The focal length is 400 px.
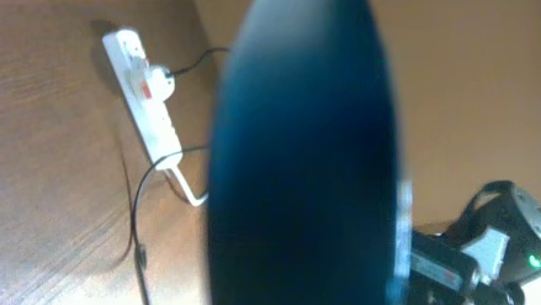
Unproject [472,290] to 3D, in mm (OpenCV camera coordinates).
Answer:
(101, 69, 187)

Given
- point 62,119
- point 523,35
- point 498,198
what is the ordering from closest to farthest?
point 498,198 < point 62,119 < point 523,35

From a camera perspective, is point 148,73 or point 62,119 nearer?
point 62,119

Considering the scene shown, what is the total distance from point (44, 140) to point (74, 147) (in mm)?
40

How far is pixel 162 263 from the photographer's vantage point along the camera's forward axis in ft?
1.95

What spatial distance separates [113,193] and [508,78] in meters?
0.81

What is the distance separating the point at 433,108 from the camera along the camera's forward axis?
2.918 ft

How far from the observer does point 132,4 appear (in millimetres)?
685

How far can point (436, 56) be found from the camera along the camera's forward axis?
0.85 metres

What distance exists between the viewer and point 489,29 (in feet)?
2.66

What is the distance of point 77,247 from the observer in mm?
457

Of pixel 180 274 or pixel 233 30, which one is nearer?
pixel 180 274

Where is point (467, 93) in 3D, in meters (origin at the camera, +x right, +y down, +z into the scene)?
(0.445, -0.134, 0.860)

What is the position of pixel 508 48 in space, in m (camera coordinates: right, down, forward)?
(0.513, -0.225, 0.812)

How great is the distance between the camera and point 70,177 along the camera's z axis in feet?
1.55

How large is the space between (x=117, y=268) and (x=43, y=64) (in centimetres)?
24.8

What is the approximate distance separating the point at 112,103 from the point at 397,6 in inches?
23.89

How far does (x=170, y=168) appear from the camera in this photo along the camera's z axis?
2.207ft

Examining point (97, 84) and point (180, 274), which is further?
point (180, 274)

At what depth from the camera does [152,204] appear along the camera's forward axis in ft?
1.99

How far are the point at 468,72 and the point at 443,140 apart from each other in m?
0.16

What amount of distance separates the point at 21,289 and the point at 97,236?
0.11 m

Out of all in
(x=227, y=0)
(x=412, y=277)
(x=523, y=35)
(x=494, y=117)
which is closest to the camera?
(x=412, y=277)
